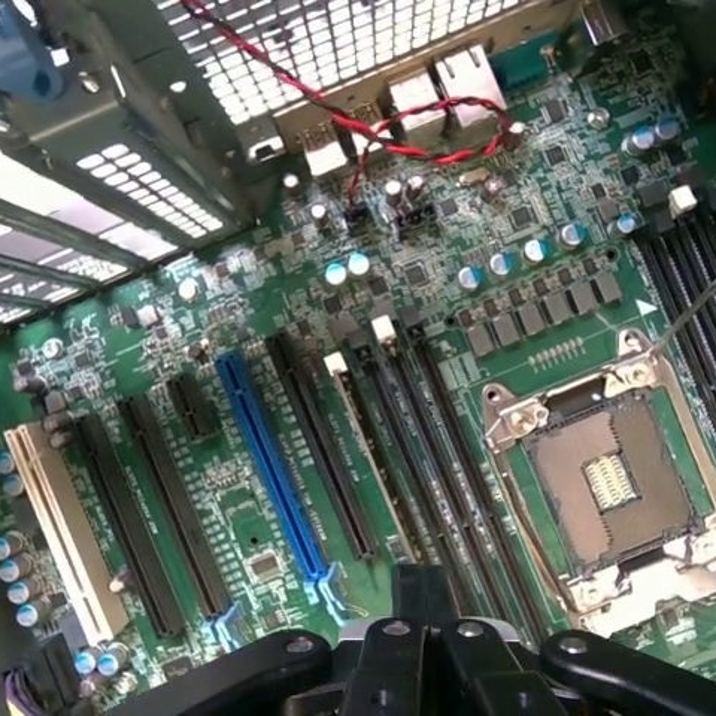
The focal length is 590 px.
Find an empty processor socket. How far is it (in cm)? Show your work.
Location: (612, 485)
Edges: (582, 411), (639, 554)
Apparent size = sqrt((639 - 582)^2 + (554 - 411)^2) = 154 px
Physical size ≈ 5.8 cm
Distance = focal length * physical size / apparent size = 590 * 5.8 / 154 = 22.2 cm
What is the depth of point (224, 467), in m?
0.23
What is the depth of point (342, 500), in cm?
21.9
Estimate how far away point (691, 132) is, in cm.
22.3
